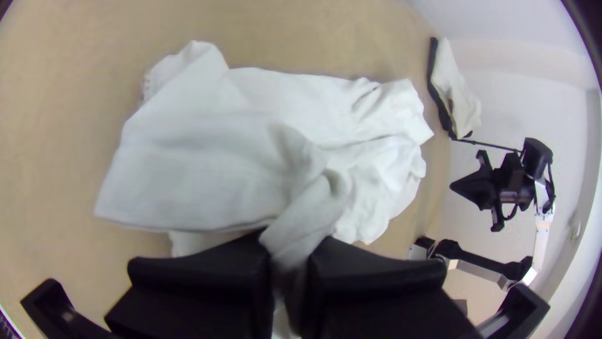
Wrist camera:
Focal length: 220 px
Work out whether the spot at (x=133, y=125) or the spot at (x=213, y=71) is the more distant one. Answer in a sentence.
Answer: Given the spot at (x=133, y=125) and the spot at (x=213, y=71), the farther one from the lens is the spot at (x=213, y=71).
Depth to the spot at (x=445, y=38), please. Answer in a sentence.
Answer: The range from the camera to the spot at (x=445, y=38) is 37.8 centimetres.
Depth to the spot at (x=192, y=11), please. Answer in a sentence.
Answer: Measured from the camera, the spot at (x=192, y=11) is 14.7 centimetres away.
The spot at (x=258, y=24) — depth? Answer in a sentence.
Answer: The spot at (x=258, y=24) has a depth from the camera of 18.6 centimetres.
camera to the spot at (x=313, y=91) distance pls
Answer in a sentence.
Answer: The distance from the camera to the spot at (x=313, y=91) is 22.2 centimetres.
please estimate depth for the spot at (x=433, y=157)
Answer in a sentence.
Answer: The distance from the camera to the spot at (x=433, y=157) comes out to 50.5 centimetres.
